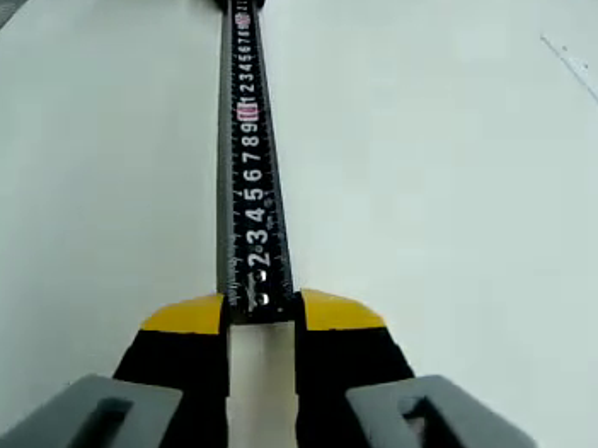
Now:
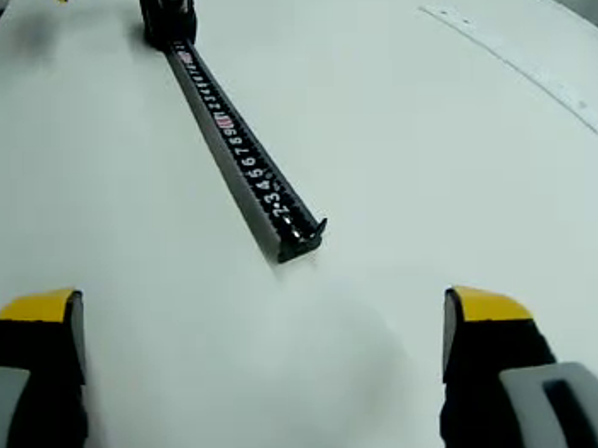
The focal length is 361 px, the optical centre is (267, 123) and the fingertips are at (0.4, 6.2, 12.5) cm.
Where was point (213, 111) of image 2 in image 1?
[241, 95]
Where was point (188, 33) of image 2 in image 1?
out of view
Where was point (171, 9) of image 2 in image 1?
out of view
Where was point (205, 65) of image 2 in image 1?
[259, 34]
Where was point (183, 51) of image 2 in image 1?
[242, 14]
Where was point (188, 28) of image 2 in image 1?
out of view
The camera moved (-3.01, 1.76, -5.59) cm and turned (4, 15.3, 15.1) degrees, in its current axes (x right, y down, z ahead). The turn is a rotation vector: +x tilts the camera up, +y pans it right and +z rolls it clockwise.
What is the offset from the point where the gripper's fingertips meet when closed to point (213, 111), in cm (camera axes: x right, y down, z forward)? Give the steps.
Same point in image 1: (241, 95)
Lens distortion: small
Corrected for the turn = (241, 95) rotated by (-4, -15.3, -15.1) degrees = (137, 141)
Shift in x = 137 - 213 = -76 px
Pixels from centre = 137 - 267 = -130 px
Depth = (focal length × move right - pixels from centre × move ahead) / shift = (361 × (-3.01) - (-130) × (-5.59)) / (-76) = (-1086.61 - 726.7) / (-76) = -1813.31 / (-76) = 23.9 cm
Right of the camera = (x - centre x) × depth / focal length = (213 - 267) × 23.9 / 361 = -3.6 cm
Down from the camera = (y - centre y) × depth / focal length = (111 - 123) × 23.9 / 361 = -0.8 cm
From the fingertips = (right, down, depth) - fingertips = (-3.6, -0.8, 23.9) - (0.4, 6.2, 12.5) = (-4.0, -7.0, 11.4) cm
Between the fingers? no
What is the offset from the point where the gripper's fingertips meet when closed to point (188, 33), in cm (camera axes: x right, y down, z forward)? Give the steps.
Same point in image 1: out of view, so can't triangulate
Estimated depth ≈ 32.3 cm
Right of the camera ≈ -7.4 cm
Down from the camera ≈ -8.4 cm
From the fingertips = (right, down, depth) - fingertips = (-7.4, -8.4, 32.3) - (0.4, 6.2, 12.5) = (-7.8, -14.6, 19.8) cm
Between the fingers? no
